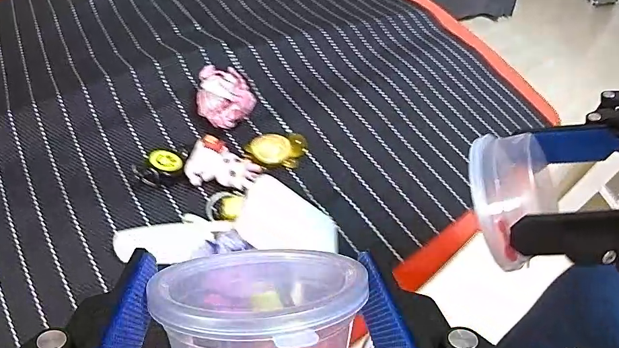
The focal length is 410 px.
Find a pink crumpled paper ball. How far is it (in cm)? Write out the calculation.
Pixel: (225, 97)
Endpoints: (195, 94), (256, 104)
Apparent size = √((256 − 195)² + (104 − 94)²) = 62 px
Actual size ≈ 4.2 cm
Depth = focal length × actual size / apparent size = 410 × 4.2 / 62 = 27.8 cm
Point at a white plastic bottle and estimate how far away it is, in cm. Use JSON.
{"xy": [286, 216], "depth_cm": 21.3}
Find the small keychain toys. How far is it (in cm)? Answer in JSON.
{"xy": [223, 165], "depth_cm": 25.4}
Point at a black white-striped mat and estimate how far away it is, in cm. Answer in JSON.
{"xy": [37, 77], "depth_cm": 30.2}
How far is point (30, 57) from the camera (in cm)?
31.6
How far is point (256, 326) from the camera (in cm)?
8.1
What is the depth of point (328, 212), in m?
0.260
